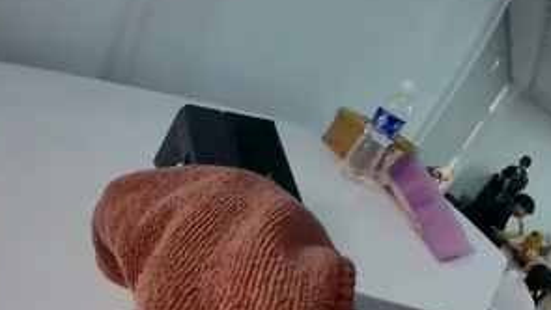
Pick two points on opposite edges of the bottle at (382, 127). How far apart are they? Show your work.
Actual span ≈ 21.9 cm
Edges: (354, 177), (408, 81)
Apparent span = sqrt((408 - 354)^2 + (177 - 81)^2) = 110 px
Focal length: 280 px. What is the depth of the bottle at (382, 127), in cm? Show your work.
Depth = focal length * actual span / apparent span = 280 * 21.9 / 110 = 55.7 cm
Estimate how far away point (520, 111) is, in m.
3.647
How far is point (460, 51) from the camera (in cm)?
153.7
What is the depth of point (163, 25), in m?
0.527
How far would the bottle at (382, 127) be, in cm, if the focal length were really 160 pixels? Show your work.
Depth = focal length * actual span / apparent span = 160 * 21.9 / 110 = 31.9 cm
